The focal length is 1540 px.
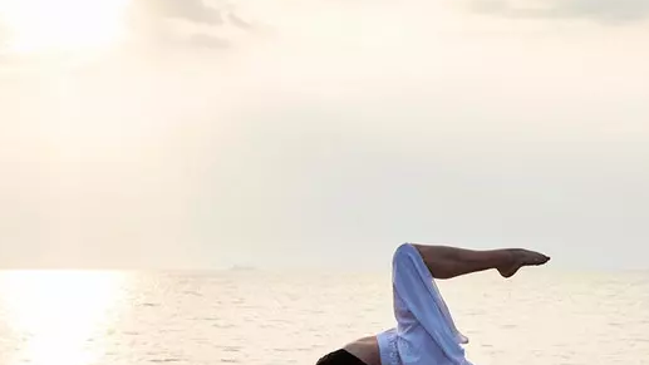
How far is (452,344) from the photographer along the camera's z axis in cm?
1031

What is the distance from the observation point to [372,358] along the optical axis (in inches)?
408

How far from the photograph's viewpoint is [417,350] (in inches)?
404

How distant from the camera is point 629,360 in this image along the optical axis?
7177 centimetres

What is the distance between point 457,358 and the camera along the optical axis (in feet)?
33.8

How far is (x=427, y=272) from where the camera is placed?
10.2 metres

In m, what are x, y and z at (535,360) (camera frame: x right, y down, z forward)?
(9.78, 8.28, 71.30)

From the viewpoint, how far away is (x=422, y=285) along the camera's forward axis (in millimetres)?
10202

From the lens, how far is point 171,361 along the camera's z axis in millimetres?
72837

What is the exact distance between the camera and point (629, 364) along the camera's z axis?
227 ft

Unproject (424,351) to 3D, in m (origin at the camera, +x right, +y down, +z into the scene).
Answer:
(0.67, 1.13, 10.26)
